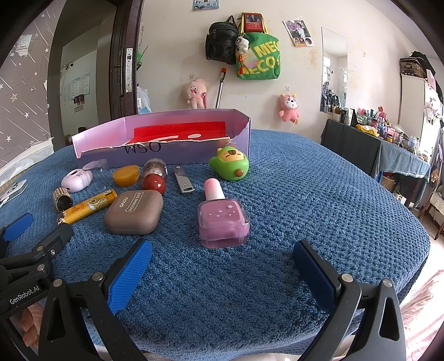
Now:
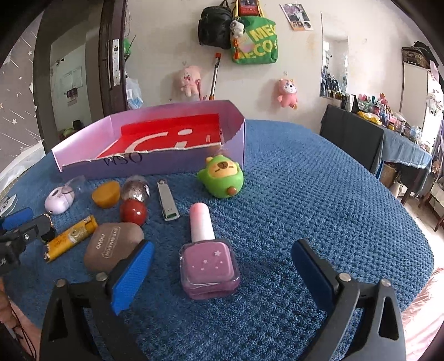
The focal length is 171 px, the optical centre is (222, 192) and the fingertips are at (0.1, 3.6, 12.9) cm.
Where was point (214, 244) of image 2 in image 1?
[226, 201]
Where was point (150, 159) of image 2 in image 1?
[167, 149]
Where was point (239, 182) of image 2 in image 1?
[245, 167]
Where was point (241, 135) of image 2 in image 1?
[247, 132]
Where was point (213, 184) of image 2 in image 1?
[224, 167]
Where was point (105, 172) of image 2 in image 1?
[121, 162]
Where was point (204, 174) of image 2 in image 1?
[216, 160]
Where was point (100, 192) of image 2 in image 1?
[120, 173]
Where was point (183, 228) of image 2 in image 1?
[198, 199]
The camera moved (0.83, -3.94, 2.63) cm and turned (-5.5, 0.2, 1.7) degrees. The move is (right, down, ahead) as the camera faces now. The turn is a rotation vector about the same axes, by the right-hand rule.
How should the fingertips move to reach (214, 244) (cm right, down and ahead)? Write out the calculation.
In image 1: (226, 201)
Lens distortion: small
With the camera's turn undone = (226, 201) rotated by (5.5, -0.2, -1.7) degrees = (225, 184)
Parallax in y = 184 - 244 = -60 px
Pixels from centre = 184 - 192 = -8 px
Depth = (focal length · move down - pixels from centre · move ahead) / parallax = (171 · (-3.94) - (-8) · 2.63) / (-60) = (-673.74 - (-21.04)) / (-60) = -652.7 / (-60) = 10.9 cm
Right of the camera = (x - centre x) · depth / focal length = (214 - 222) · 10.9 / 171 = -0.5 cm
Down from the camera = (y - centre y) · depth / focal length = (244 - 192) · 10.9 / 171 = 3.3 cm
Offset = (right, down, depth) - fingertips = (-0.5, 3.3, 10.9) - (0.1, 3.6, 12.9) = (-0.6, -0.3, -2.0) cm
Would closing now pinch that exact spot? yes
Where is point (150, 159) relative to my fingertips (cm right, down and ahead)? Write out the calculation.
In image 1: (167, 149)
Lens distortion: small
With the camera's turn undone = (167, 149) rotated by (5.5, -0.2, -1.7) degrees = (163, 133)
Parallax in y = 133 - 159 = -26 px
Pixels from centre = 133 - 192 = -59 px
Depth = (focal length · move down - pixels from centre · move ahead) / parallax = (171 · (-3.94) - (-59) · 2.63) / (-26) = (-673.74 - (-155.17)) / (-26) = -518.57 / (-26) = 19.9 cm
Right of the camera ≈ -9.2 cm
Down from the camera ≈ -4.3 cm
Offset = (right, down, depth) - fingertips = (-9.2, -4.3, 19.9) - (0.1, 3.6, 12.9) = (-9.3, -7.9, 7.0) cm
Would closing now pinch that exact spot? no
